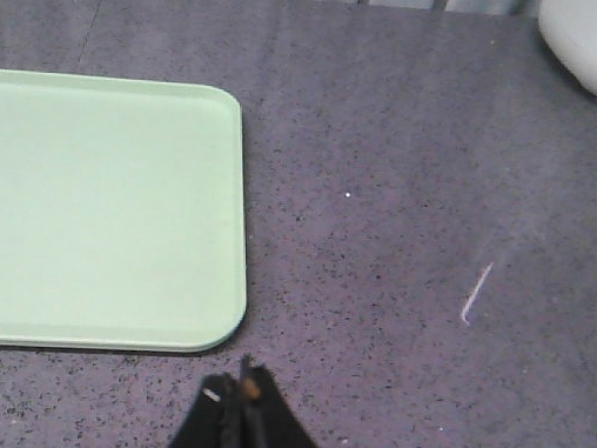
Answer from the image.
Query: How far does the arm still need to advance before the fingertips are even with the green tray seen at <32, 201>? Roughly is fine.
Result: 0.28 metres
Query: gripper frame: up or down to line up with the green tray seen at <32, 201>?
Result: down
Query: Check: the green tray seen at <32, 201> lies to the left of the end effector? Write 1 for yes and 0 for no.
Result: 1
